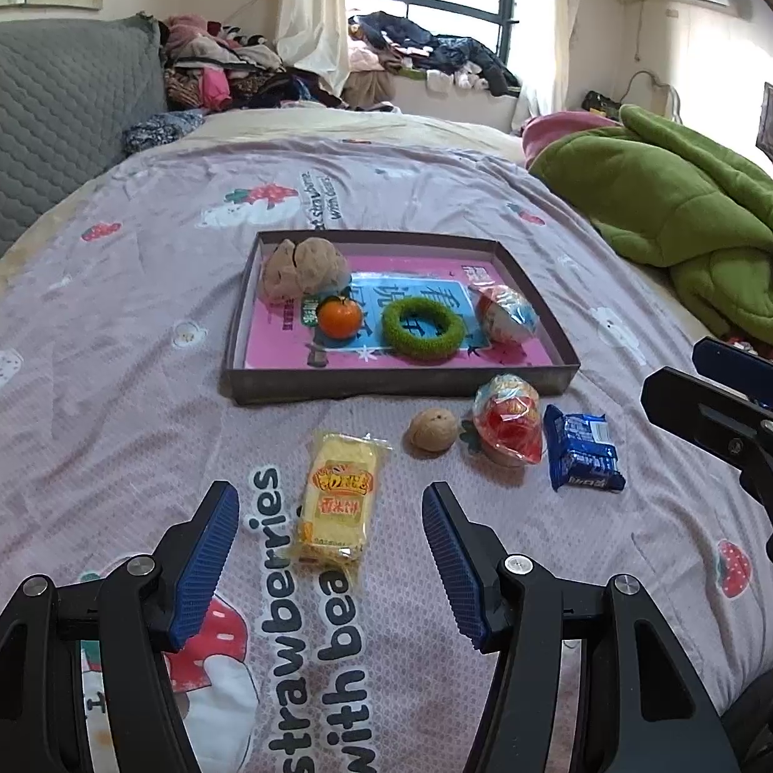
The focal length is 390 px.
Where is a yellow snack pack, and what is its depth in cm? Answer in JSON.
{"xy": [341, 486], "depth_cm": 22.0}
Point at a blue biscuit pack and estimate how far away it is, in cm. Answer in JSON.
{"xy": [581, 450], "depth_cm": 23.7}
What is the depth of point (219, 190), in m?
0.567
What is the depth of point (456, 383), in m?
0.293
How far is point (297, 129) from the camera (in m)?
0.995
